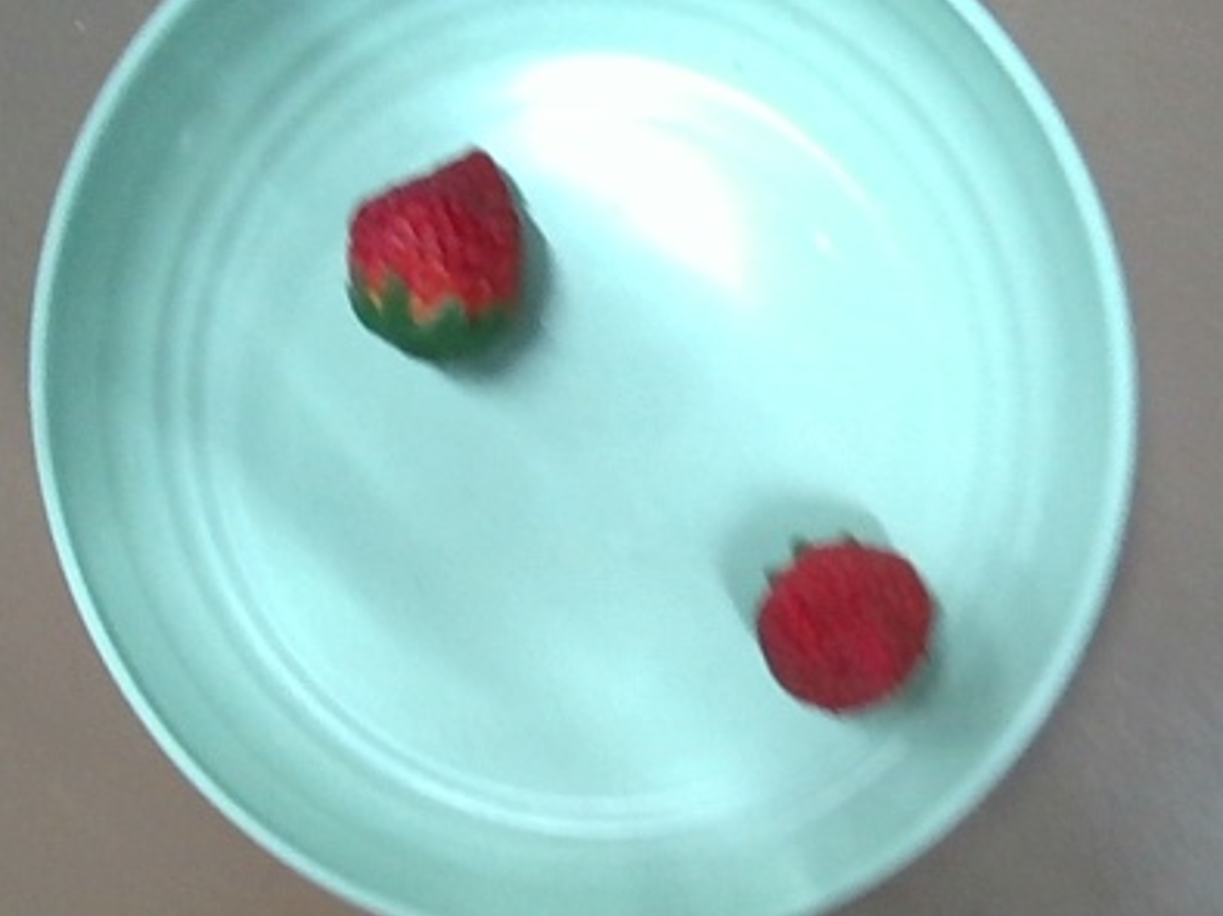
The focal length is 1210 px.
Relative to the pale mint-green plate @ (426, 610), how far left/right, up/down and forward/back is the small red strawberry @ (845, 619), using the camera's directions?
right 79 millimeters, then down 1 millimeter, then back 38 millimeters

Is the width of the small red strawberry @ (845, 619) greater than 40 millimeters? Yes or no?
no

